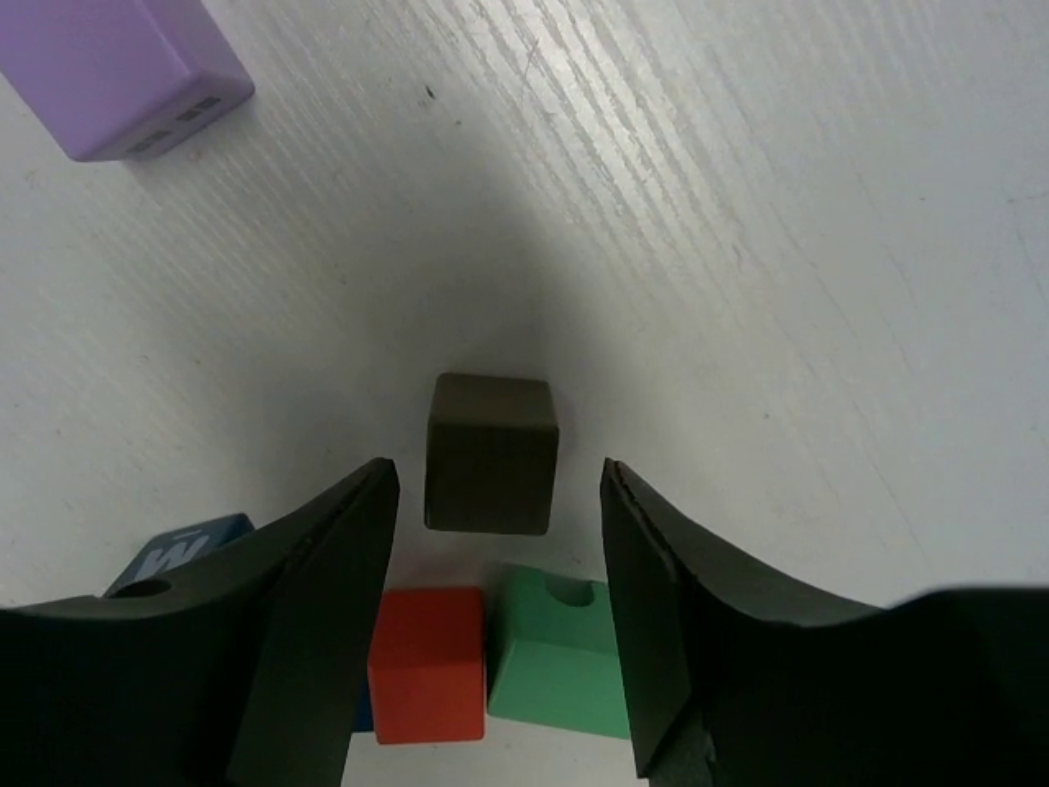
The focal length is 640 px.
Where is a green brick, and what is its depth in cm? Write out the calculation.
Location: (554, 673)
Edges: (558, 577), (558, 727)
Apparent size = 727 - 577 = 150 px
Real size ≈ 4.0 cm
Depth = focal length · real size / apparent size = 640 · 4.0 / 150 = 17.1 cm
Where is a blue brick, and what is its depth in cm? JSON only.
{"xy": [169, 550], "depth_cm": 16.7}
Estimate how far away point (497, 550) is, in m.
0.187
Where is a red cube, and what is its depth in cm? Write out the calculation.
Location: (428, 643)
Edges: (424, 588), (428, 741)
Apparent size = √((428 - 424)² + (741 - 588)²) = 153 px
Real size ≈ 4.0 cm
Depth = focal length · real size / apparent size = 640 · 4.0 / 153 = 16.7 cm
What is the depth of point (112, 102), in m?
0.111
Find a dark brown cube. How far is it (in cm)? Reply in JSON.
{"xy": [494, 435], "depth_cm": 14.0}
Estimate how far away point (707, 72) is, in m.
0.142
